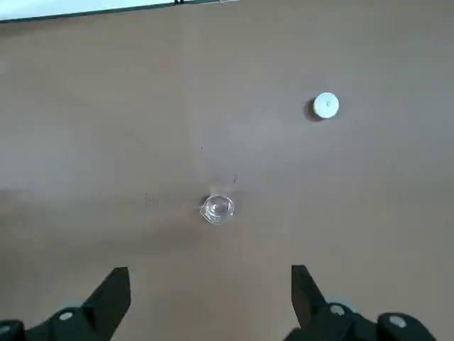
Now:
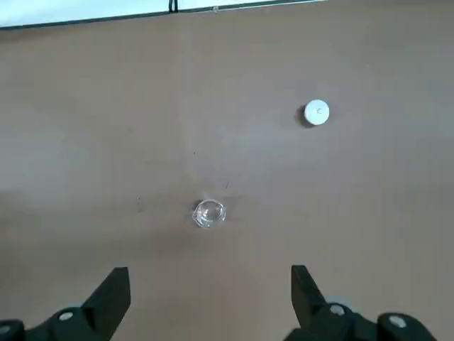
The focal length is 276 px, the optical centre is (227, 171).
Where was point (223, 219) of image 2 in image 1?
[231, 214]
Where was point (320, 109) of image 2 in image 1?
[329, 102]
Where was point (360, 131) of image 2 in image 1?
[369, 124]
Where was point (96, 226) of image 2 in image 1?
[102, 224]
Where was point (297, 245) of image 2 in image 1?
[305, 240]
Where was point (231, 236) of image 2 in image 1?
[239, 232]
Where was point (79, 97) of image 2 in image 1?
[82, 92]
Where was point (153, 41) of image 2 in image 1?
[157, 34]
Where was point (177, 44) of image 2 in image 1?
[182, 36]
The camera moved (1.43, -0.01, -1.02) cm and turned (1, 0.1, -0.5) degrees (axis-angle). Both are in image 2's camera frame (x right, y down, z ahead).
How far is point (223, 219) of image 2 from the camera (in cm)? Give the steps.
Match in image 1: (231, 214)
Lens distortion: small
With the camera's turn undone = (231, 214) rotated by (-1, -0.1, 0.5) degrees = (230, 219)
Shift in x = 230 - 223 = 7 px, too small to triangulate
Estimated depth ≈ 58.6 cm
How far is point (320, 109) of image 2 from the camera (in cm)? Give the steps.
Match in image 1: (329, 102)
Lens distortion: small
With the camera's turn undone = (329, 102) rotated by (-1, -0.1, 0.5) degrees = (329, 108)
Shift in x = 329 - 320 = 9 px, too small to triangulate
Estimated depth ≈ 57.1 cm
